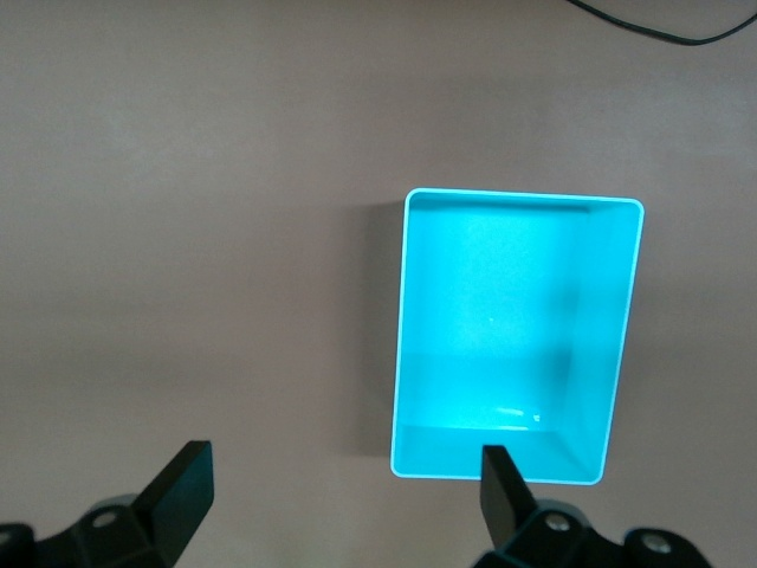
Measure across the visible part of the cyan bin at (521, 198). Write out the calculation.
Actual span ≈ 25.9 cm
Edge pixels: (398, 331), (624, 343)
Span in the image = sqrt((624 - 398)^2 + (343 - 331)^2) = 226 px
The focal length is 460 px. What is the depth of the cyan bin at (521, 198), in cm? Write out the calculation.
Distance = focal length * actual span / span in the image = 460 * 25.9 / 226 = 52.7 cm
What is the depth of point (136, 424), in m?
0.62
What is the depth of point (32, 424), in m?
0.62
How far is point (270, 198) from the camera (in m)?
0.55
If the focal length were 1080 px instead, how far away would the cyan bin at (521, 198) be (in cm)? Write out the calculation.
Distance = focal length * actual span / span in the image = 1080 * 25.9 / 226 = 123.8 cm
